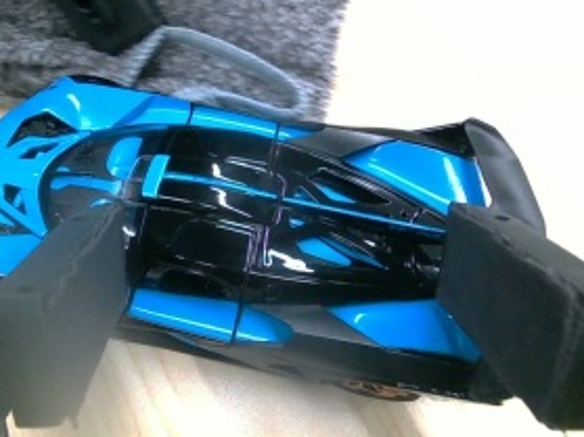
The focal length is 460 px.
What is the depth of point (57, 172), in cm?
11.7
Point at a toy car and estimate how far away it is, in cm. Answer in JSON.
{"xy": [287, 212], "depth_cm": 10.3}
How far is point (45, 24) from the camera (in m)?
0.14
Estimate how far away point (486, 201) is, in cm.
10.3
